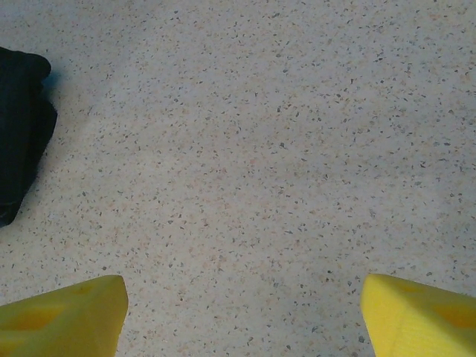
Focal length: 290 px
required lateral move for the black fabric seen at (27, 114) = left
end effector approach offset of the black fabric = 8 inches
